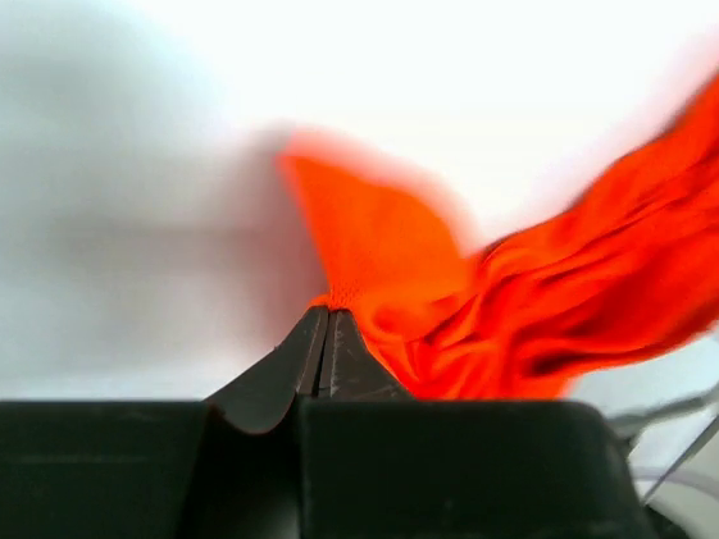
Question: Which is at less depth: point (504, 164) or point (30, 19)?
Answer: point (30, 19)

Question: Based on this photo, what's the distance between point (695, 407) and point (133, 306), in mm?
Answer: 767

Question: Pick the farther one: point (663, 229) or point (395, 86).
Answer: point (663, 229)

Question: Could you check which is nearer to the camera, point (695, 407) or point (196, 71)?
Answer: point (196, 71)

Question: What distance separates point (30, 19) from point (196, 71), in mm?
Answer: 53

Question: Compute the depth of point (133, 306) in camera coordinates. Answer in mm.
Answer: 224

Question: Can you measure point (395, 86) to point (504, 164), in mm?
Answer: 88

